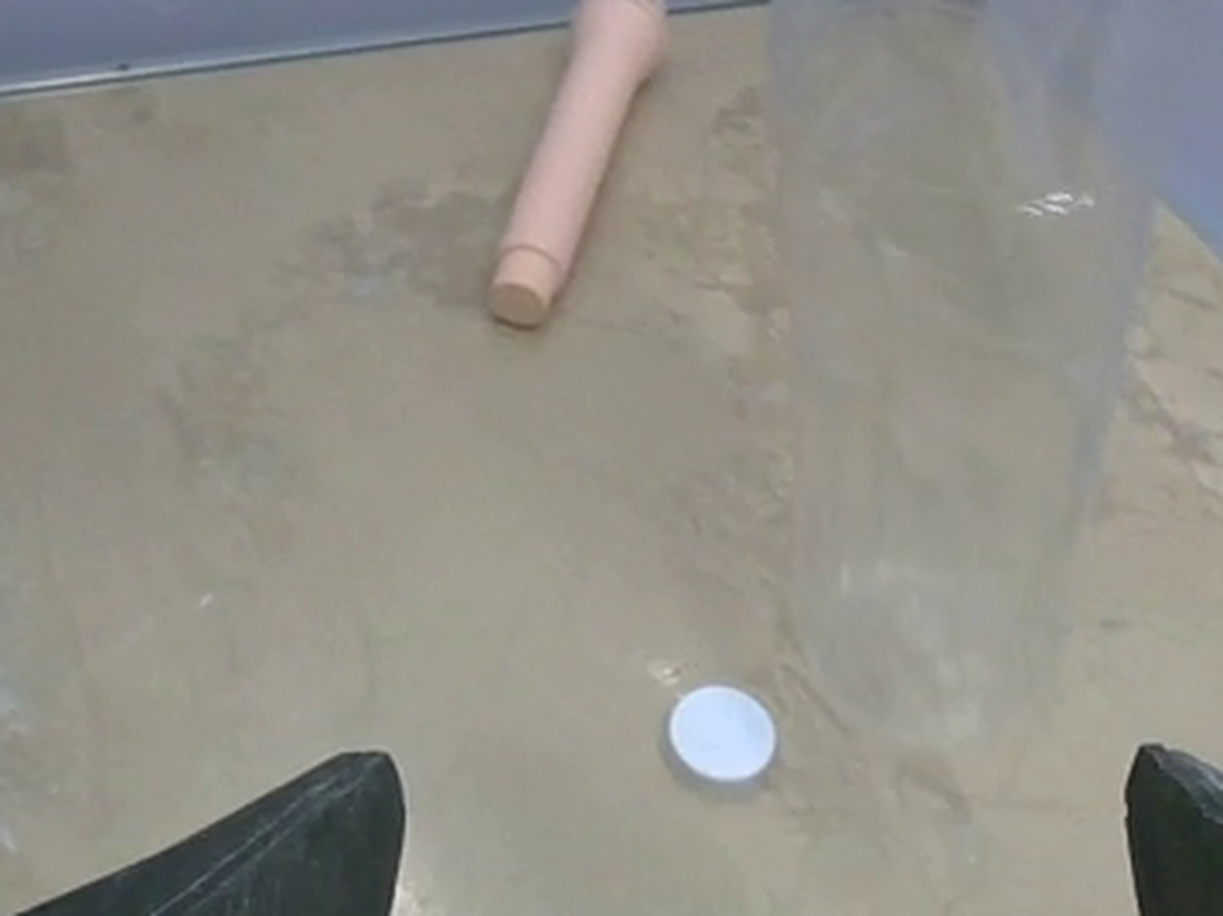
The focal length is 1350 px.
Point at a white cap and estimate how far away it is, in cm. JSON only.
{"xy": [720, 727], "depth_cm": 47.7}
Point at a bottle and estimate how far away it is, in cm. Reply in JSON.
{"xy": [962, 28], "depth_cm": 19.0}
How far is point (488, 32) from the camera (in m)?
0.72
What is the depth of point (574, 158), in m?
0.61
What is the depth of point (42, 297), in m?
0.53
